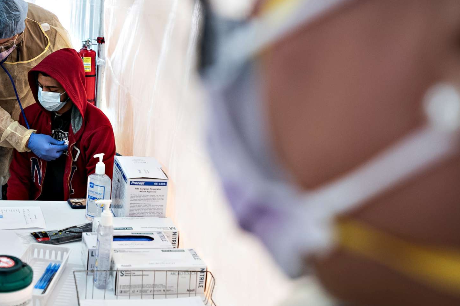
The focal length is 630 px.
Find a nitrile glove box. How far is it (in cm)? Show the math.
Pixel: (159, 271)
Edges: (112, 268), (206, 273)
Size in the image = √((206 - 112)² + (273 - 268)²) = 94 px
Actual size ≈ 20.8 cm
Distance from the camera = focal length · actual size / size in the image = 630 · 20.8 / 94 = 139.4 cm
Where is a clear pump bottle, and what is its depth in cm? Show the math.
Pixel: (104, 246)
Edges: (101, 288), (107, 199)
Size in the image = √((107 - 101)² + (288 - 199)²) = 89 px
Actual size ≈ 19.9 cm
Distance from the camera = focal length · actual size / size in the image = 630 · 19.9 / 89 = 140.9 cm
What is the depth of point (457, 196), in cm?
48.4
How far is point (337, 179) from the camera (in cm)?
52.4
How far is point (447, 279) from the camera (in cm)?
48.8
